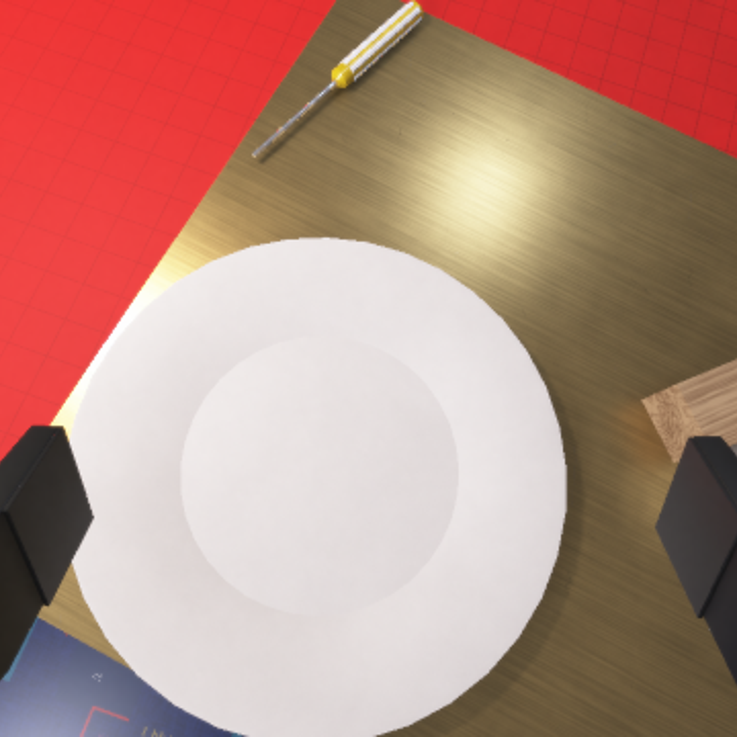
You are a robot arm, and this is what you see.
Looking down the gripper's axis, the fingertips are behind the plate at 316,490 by 17 centimeters.
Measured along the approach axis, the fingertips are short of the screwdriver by 36 centimeters.
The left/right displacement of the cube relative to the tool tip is 16 centimeters to the right.
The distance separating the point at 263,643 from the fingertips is 24 centimeters.
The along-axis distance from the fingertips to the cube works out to 19 centimeters.
